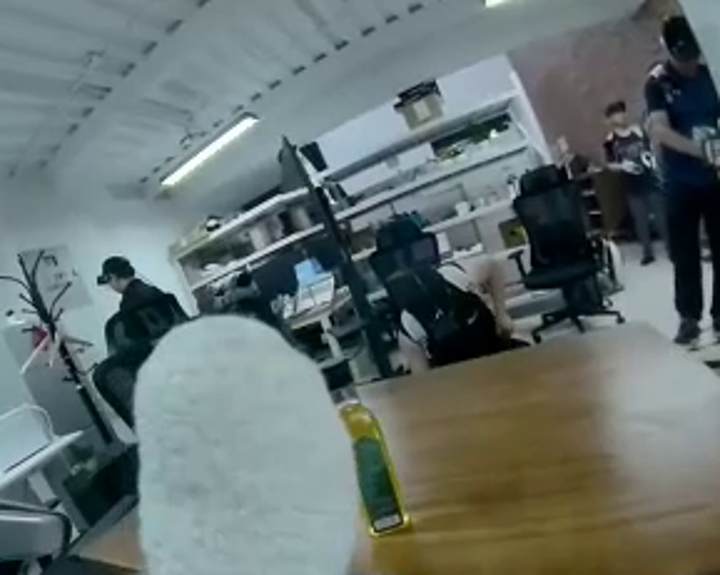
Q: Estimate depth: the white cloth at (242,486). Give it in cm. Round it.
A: 6 cm or so.
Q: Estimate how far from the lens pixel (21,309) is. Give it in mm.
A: Maybe 2136 mm.
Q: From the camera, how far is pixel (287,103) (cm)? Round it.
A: It's 367 cm away.
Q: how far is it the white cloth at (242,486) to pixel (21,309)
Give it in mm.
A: Close to 3241 mm.
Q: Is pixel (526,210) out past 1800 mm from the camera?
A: yes
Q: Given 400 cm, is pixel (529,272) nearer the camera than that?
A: yes
